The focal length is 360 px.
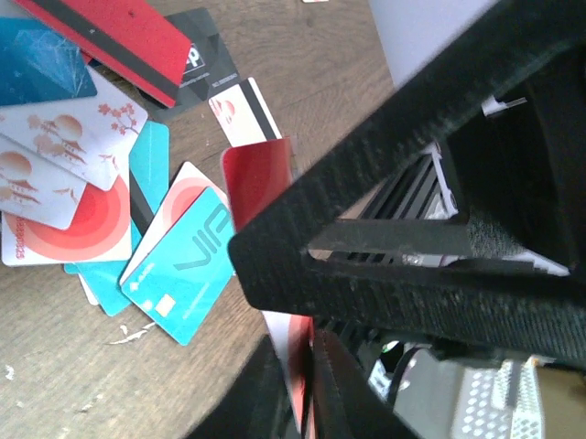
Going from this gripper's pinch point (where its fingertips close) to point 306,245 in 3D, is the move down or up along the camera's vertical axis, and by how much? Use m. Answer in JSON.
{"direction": "up", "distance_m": 0.031}

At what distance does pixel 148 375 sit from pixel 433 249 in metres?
0.164

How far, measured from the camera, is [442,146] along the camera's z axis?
0.383 ft

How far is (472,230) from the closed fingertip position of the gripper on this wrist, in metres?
0.069

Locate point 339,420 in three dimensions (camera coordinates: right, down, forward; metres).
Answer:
(0.007, 0.030, 0.055)

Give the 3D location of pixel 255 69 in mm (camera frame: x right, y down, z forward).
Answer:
(-33, -120, 279)

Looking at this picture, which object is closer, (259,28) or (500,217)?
(500,217)

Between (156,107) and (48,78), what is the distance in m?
0.055

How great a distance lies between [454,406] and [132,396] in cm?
53.6

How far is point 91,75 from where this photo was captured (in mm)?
179

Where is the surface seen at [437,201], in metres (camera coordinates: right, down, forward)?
(0.231, -0.035, 0.589)

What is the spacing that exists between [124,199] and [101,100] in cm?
5.2

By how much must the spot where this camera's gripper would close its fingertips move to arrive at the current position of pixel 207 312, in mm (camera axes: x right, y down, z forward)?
(-56, 21, 129)

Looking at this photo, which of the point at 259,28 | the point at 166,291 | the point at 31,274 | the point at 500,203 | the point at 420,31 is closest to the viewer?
the point at 500,203

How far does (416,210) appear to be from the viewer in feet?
1.686

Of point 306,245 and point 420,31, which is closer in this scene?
point 306,245

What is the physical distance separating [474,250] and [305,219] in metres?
0.079

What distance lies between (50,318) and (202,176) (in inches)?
4.47

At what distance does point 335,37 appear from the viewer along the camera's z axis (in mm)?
382

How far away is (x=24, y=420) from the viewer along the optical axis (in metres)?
0.151

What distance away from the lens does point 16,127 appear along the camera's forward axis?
0.502 feet

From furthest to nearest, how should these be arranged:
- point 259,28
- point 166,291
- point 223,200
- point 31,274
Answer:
point 259,28, point 223,200, point 166,291, point 31,274

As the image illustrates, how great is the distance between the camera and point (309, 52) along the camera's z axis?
1.122 feet

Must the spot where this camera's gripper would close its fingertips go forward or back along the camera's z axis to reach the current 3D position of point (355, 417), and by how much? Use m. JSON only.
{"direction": "back", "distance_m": 0.041}

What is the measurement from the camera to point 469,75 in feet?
0.159

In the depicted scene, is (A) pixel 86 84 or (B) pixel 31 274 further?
(A) pixel 86 84

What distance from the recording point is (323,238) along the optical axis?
120 millimetres
